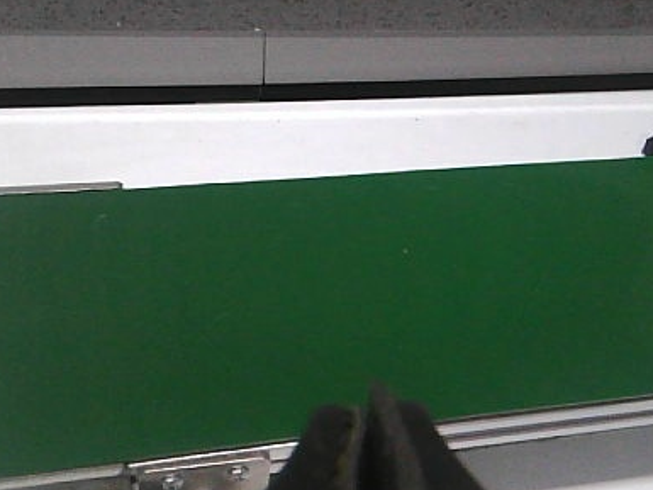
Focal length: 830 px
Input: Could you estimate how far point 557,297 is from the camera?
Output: approximately 37.7 cm
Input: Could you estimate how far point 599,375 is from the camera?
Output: approximately 34.8 cm
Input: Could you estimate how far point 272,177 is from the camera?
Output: approximately 52.4 cm
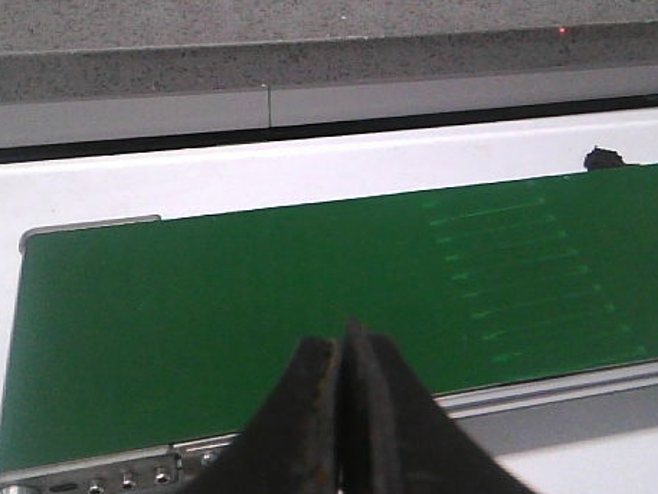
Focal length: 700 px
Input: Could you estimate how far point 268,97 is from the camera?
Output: approximately 57.0 cm
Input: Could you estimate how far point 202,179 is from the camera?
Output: approximately 55.7 cm
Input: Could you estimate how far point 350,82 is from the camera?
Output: approximately 57.0 cm
